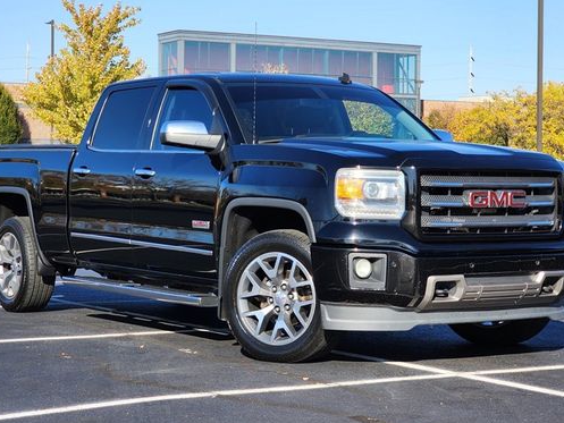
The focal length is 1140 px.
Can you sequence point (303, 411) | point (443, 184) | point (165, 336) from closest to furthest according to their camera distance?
point (303, 411) < point (443, 184) < point (165, 336)

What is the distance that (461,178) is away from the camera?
7.24m

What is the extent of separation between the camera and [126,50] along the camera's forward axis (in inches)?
1930

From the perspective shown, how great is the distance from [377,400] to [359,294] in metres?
0.89

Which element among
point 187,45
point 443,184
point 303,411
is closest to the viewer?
point 303,411

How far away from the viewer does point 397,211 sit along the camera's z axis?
7.02 m

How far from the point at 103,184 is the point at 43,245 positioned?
1.21 m

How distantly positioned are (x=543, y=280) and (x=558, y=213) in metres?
0.57

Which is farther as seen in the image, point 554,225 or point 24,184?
point 24,184

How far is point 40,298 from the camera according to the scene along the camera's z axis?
10229 mm

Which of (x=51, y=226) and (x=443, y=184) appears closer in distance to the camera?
(x=443, y=184)

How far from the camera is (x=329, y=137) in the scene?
8.15m

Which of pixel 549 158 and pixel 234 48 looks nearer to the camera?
pixel 549 158

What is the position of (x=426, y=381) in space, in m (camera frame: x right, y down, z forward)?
(0.87, 1.03, 6.89)

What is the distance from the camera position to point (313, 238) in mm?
7137

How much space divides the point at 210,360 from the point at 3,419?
2047 millimetres

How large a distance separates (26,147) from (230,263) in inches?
129

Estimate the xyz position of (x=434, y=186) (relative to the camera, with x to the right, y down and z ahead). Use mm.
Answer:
(948, -156, 7122)

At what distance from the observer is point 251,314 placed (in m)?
7.57

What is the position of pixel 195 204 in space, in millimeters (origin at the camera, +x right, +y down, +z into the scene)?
(-616, -49, 8146)

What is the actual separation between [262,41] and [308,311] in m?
70.5

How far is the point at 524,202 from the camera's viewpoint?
7.52m

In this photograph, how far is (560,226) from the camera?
306 inches
